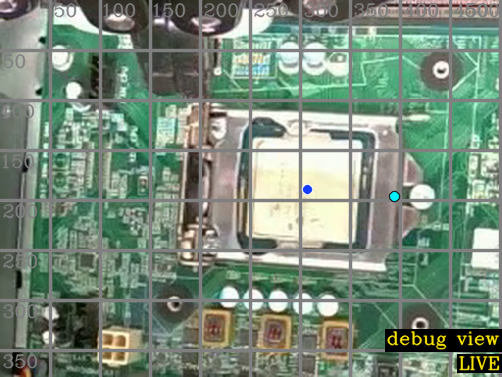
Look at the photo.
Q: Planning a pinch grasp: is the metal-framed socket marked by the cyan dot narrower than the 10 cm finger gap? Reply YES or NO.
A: YES.
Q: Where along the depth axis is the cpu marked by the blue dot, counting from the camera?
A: 20.5 cm.
